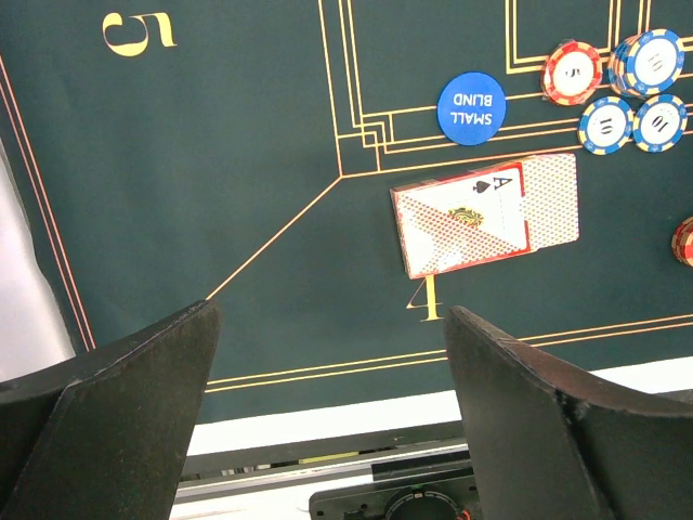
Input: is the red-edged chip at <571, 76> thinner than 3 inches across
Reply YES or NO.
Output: YES
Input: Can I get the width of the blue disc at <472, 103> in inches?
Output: 1.9
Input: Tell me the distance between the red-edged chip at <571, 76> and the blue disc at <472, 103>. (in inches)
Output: 2.7
